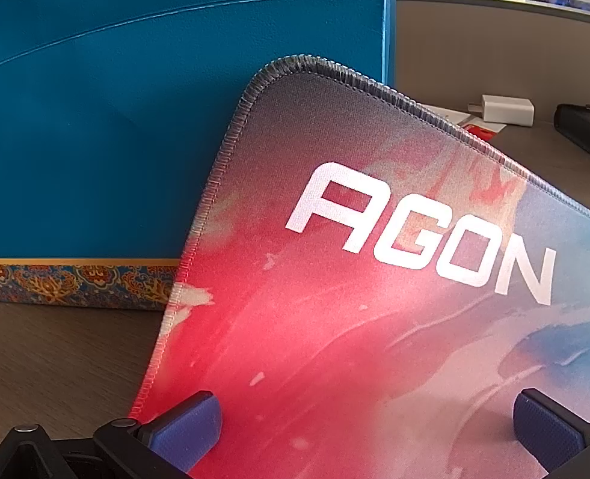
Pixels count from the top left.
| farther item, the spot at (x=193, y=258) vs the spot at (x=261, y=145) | The spot at (x=193, y=258). |
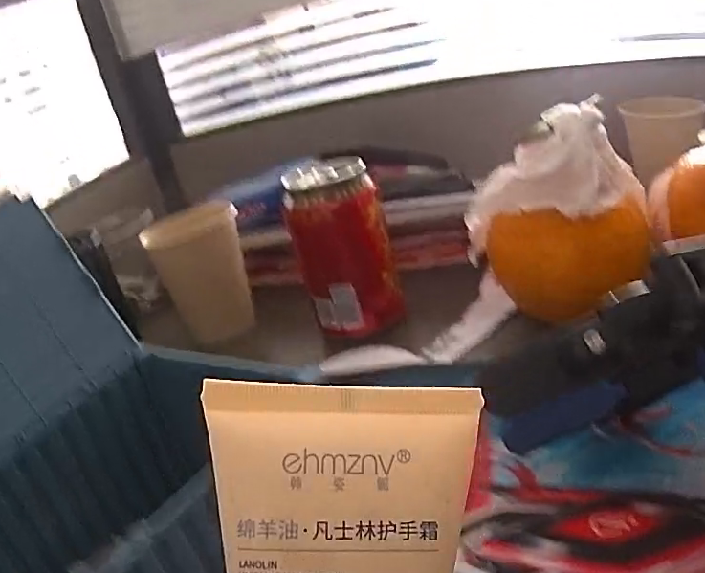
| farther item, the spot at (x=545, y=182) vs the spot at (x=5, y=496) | The spot at (x=545, y=182). |
